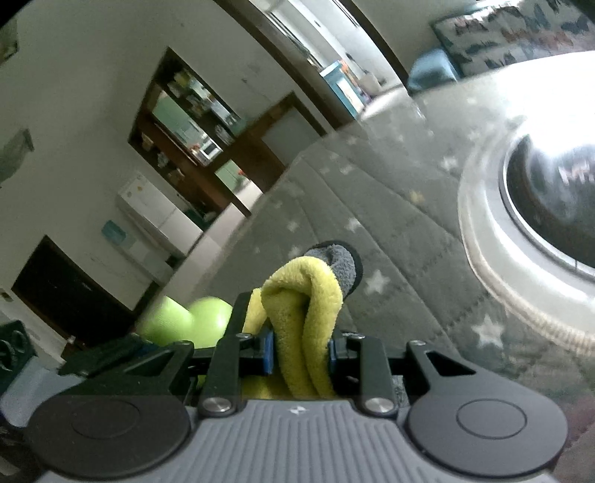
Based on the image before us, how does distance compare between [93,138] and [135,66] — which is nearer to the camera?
[135,66]

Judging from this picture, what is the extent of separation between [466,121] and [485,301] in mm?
269

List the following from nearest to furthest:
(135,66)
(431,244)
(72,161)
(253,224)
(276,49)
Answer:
(431,244) → (253,224) → (276,49) → (135,66) → (72,161)

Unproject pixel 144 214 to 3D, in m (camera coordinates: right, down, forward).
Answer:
(-2.140, -0.600, 3.426)

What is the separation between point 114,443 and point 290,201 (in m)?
0.468

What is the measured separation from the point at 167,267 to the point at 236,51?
313.1 cm

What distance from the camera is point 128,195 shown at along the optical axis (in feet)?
10.815

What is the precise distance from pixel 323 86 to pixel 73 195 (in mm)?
3685

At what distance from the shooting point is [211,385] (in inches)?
2.45

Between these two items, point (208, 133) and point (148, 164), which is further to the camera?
point (148, 164)

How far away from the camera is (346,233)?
0.974ft

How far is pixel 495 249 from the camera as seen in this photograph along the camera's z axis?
0.160 metres

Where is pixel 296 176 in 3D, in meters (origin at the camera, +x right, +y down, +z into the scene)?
(0.000, -0.168, 0.562)

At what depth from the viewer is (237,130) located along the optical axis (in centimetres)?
243.8

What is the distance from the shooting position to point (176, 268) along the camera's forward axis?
12.530ft

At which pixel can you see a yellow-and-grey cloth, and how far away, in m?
(309, 297), 0.115 m

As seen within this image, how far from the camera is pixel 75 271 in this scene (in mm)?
3099

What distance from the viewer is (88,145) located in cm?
310.7
